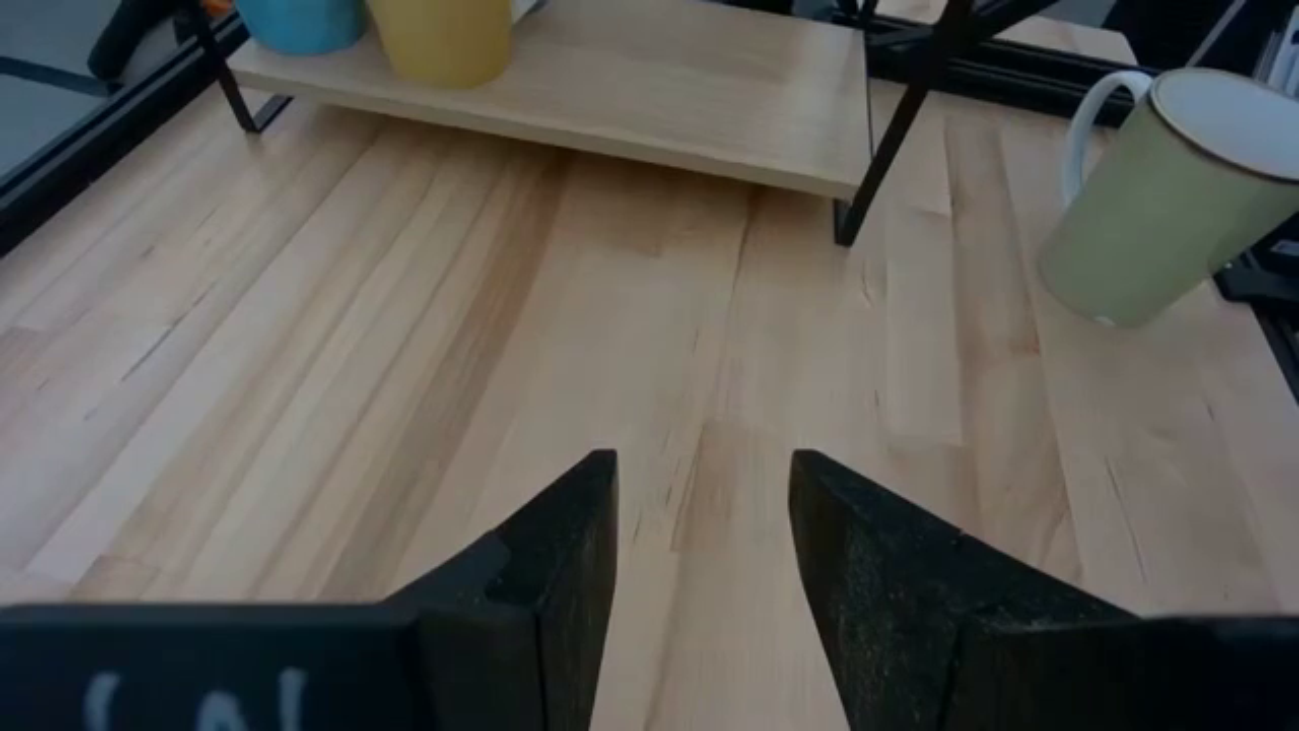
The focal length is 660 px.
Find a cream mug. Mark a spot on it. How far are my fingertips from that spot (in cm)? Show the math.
Where the fingertips would meet: pixel (715, 487), depth ≈ 11.0 cm
Cream mug: pixel (1188, 193), depth ≈ 33.0 cm
Ahead = object depth - fingertip depth = 33.0 - 11.0 = 22.0 cm
Right of the fingertips ≈ 26.1 cm
Down from the fingertips ≈ -11.0 cm
Distance = √(ahead² + right² + down²) = √(22.0² + 26.1² + (-11.0)²) = 35.9 cm
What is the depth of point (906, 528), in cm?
7.6
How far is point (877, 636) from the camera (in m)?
0.075
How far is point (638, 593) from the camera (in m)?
0.277
